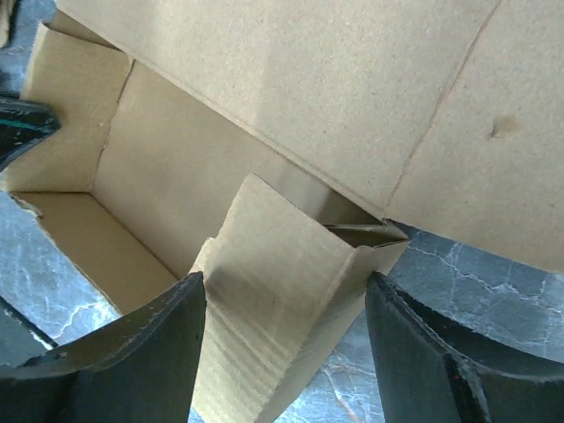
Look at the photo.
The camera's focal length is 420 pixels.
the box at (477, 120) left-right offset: 4.7 centimeters to the right
